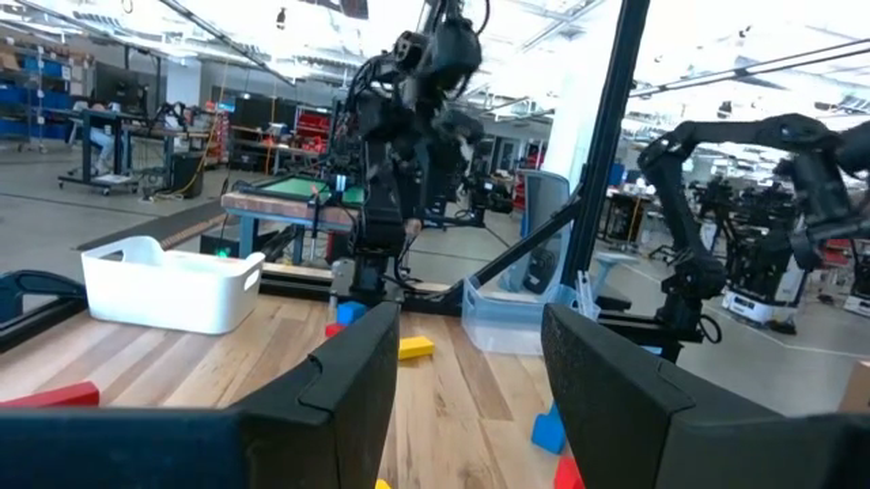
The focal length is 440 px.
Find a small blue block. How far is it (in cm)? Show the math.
Pixel: (548, 432)
Endpoints: (546, 449), (553, 416)
Size in pixels = √((553 − 546)² + (449 − 416)²) = 34 px
Actual size ≈ 3.3 cm
Depth = focal length × actual size / size in pixels = 440 × 3.3 / 34 = 42.7 cm
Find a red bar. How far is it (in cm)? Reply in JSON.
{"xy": [79, 394], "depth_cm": 37.9}
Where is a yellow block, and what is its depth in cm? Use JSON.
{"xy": [415, 347], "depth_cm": 58.6}
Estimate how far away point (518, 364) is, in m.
0.614
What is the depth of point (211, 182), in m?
4.647
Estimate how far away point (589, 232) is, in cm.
76.5
